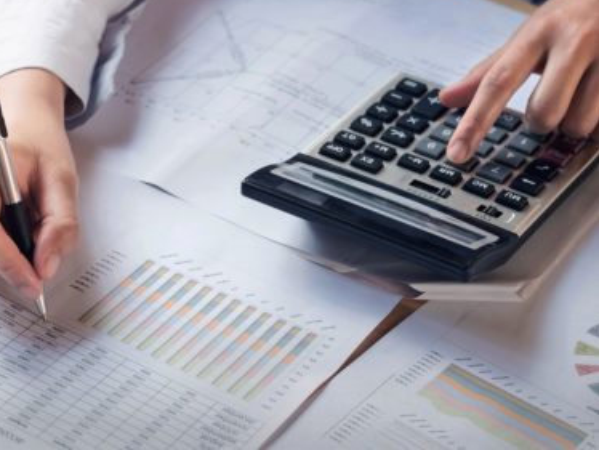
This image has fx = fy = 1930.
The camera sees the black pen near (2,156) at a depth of 874 millimeters.
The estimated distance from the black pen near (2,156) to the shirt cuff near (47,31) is 155 millimeters.
